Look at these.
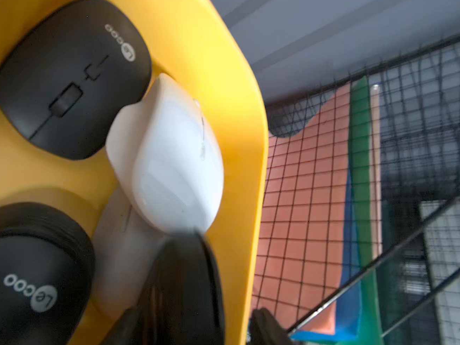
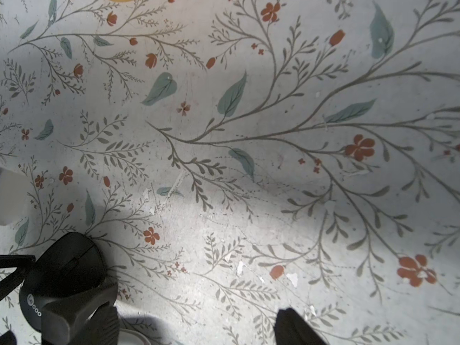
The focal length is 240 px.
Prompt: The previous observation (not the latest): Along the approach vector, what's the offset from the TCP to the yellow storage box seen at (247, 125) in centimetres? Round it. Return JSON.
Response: {"result_cm": 12}

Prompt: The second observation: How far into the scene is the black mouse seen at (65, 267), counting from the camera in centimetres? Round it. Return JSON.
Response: {"result_cm": 20}

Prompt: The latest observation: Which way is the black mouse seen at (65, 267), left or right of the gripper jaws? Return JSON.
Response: {"result": "left"}

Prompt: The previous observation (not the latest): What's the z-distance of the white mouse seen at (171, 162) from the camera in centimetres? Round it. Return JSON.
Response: {"result_cm": 10}

